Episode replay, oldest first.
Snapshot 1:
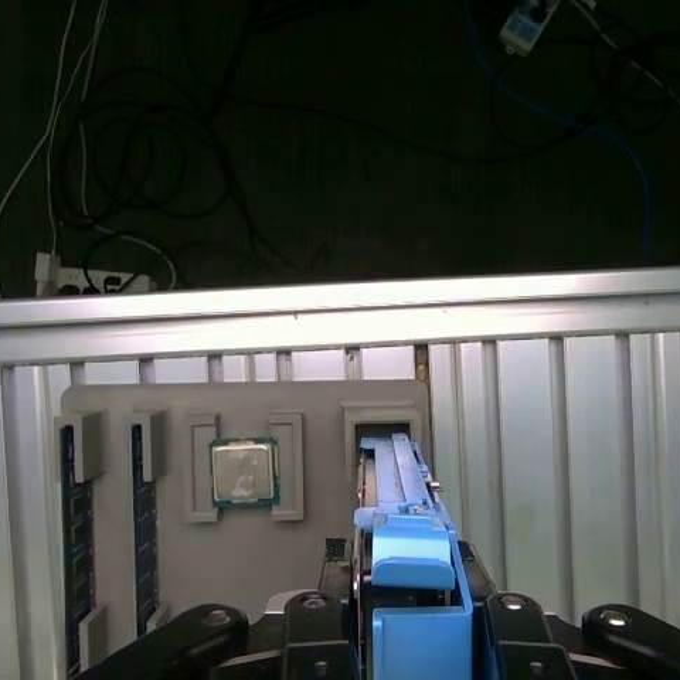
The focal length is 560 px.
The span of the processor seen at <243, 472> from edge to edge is 0.035 m.
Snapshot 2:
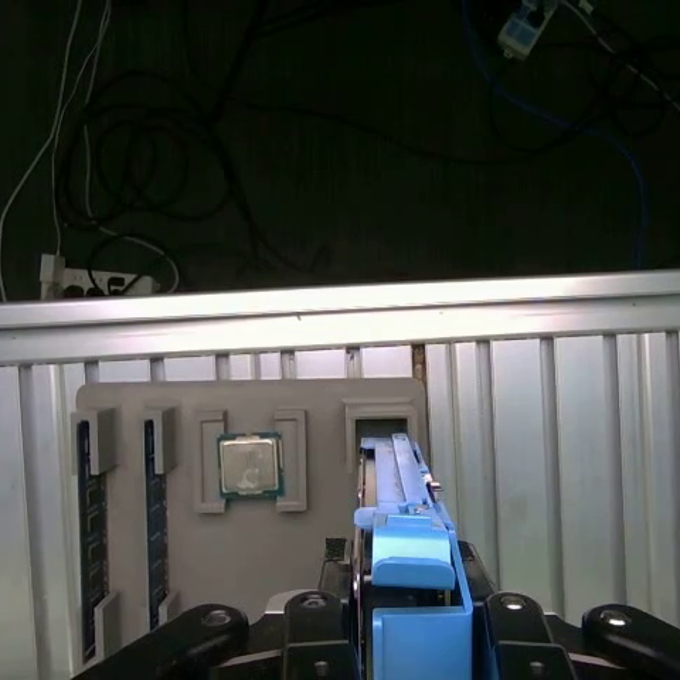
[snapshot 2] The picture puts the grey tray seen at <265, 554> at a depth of 0.333 m.
